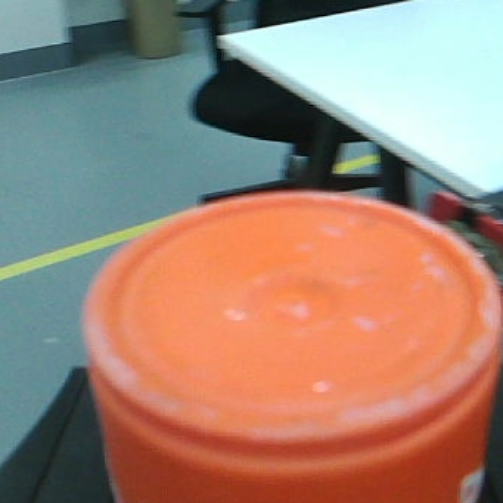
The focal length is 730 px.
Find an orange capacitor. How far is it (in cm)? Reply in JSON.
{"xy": [297, 359], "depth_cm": 7.7}
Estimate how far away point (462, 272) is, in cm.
8.8
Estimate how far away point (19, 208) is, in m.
2.64
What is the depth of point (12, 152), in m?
3.04
